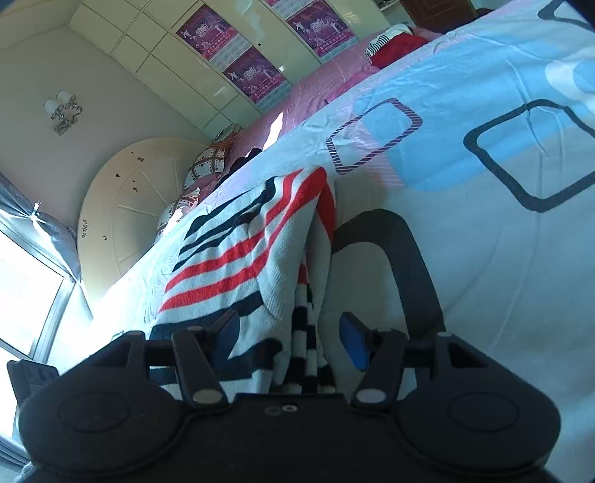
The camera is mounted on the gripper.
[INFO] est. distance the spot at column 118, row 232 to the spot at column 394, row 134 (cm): 165
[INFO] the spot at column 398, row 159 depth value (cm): 23
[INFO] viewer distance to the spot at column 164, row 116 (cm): 223
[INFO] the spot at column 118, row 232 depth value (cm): 144
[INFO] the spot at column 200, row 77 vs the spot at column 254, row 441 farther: spot at column 200, row 77
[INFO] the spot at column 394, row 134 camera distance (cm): 25
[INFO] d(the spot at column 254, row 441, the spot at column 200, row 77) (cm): 284
